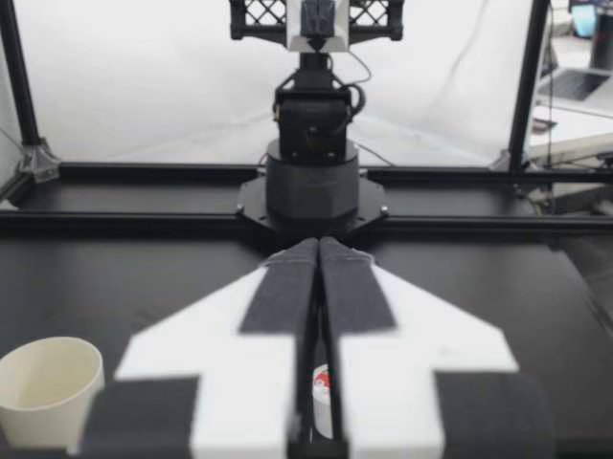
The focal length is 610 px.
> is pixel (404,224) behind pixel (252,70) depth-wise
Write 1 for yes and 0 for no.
0
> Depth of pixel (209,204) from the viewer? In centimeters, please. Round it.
79
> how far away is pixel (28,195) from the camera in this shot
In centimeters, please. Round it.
82
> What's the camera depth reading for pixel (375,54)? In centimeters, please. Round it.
84
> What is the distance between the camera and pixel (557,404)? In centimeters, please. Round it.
48
